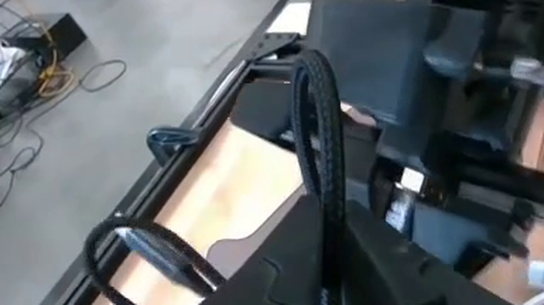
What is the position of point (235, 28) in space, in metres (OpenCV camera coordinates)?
(-0.207, -0.703, 2.587)

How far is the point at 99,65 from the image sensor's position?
2.878m

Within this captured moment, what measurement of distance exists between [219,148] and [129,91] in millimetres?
2122

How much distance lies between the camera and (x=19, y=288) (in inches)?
71.26

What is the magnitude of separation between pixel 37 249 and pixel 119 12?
6.666 ft

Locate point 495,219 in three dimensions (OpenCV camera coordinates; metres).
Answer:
(0.076, 0.023, 0.153)

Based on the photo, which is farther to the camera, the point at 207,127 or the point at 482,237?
the point at 207,127

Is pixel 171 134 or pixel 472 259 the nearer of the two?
pixel 472 259

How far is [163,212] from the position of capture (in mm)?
521

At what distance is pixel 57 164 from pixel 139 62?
2.540ft

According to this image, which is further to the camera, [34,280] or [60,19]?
[60,19]

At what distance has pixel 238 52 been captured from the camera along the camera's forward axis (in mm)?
2410

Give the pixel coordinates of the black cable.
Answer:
[325, 232]

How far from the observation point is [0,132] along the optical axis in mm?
2735

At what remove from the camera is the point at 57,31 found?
10.015 ft

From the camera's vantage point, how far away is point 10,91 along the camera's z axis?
9.465ft

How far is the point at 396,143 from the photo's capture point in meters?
0.163
